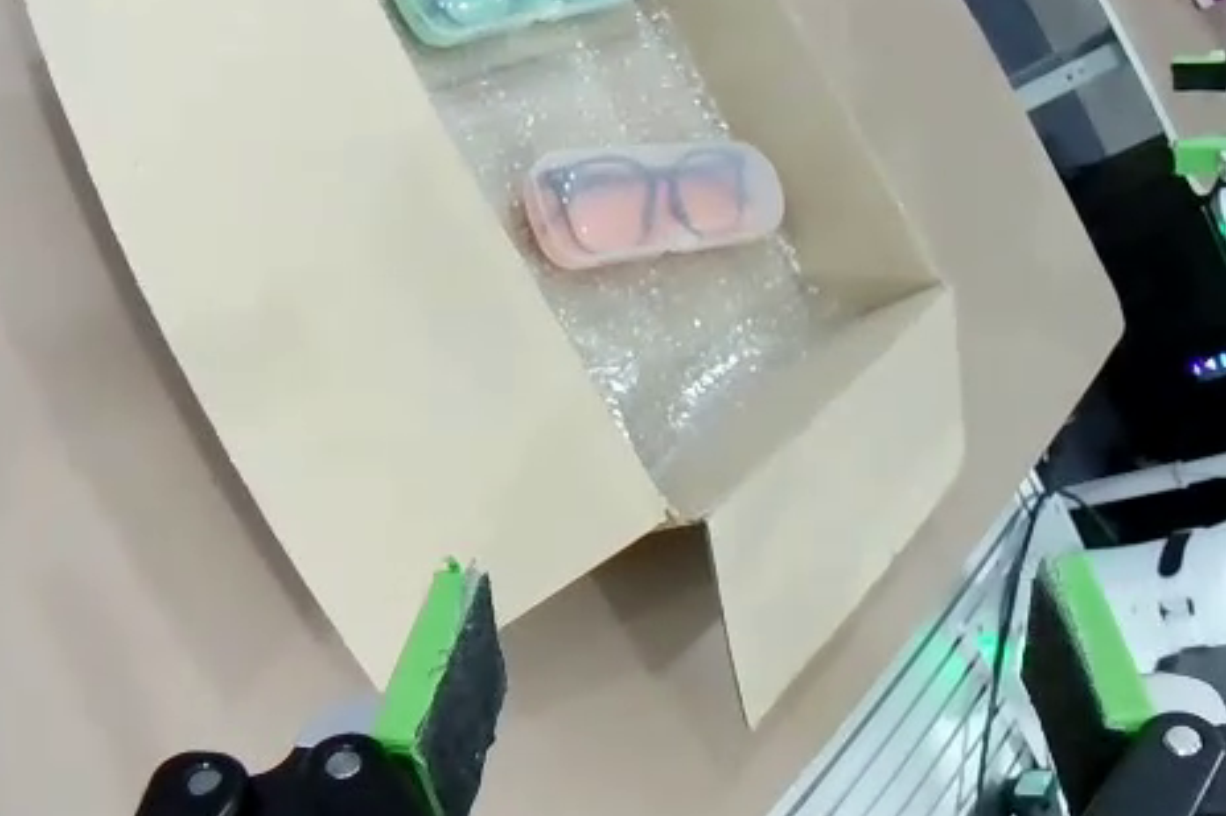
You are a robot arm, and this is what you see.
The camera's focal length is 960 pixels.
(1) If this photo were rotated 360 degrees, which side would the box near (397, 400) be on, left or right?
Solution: Left.
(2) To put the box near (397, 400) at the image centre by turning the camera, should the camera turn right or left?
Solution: Left.
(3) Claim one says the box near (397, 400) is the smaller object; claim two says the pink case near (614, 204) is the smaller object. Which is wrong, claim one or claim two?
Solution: Claim one.
